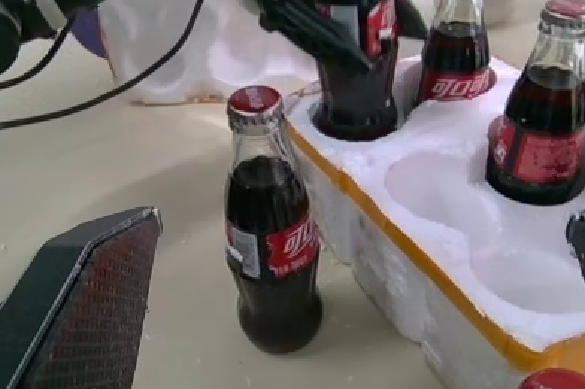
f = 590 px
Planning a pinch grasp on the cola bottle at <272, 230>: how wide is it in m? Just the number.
0.047

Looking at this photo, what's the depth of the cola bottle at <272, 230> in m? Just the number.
0.313

